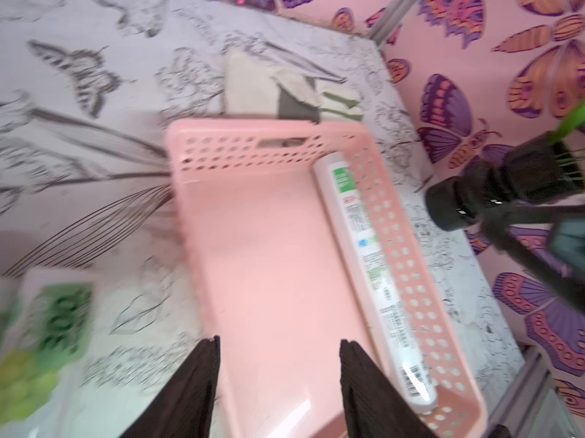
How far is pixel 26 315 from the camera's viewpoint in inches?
6.00

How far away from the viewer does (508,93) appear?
0.463 m

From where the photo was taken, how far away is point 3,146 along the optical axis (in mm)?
203

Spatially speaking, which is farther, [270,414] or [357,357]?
[270,414]

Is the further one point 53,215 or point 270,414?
point 270,414

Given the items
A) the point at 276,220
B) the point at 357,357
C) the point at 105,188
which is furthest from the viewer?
the point at 276,220

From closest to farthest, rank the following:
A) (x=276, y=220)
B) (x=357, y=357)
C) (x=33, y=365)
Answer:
1. (x=357, y=357)
2. (x=33, y=365)
3. (x=276, y=220)

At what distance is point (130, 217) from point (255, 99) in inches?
8.72

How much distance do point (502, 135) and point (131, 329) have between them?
65.0 cm

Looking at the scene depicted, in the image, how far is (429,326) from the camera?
0.294 metres

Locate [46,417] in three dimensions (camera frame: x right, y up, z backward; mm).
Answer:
(-155, -118, -149)

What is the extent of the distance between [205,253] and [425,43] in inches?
24.58

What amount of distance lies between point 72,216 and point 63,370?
12.0 cm

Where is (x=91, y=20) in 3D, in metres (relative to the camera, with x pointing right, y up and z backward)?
(-0.237, 0.220, -0.275)

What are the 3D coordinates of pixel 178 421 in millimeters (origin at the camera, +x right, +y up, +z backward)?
(-28, -47, -60)

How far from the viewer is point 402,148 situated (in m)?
0.507

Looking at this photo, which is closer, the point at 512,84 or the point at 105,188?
the point at 105,188

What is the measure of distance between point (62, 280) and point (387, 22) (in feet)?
2.411

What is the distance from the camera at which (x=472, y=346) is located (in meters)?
0.426

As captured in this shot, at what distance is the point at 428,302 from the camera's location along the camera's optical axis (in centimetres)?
29.0

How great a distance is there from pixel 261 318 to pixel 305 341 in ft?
0.192

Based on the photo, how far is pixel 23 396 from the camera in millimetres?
140

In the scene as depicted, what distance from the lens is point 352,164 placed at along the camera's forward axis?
335 mm
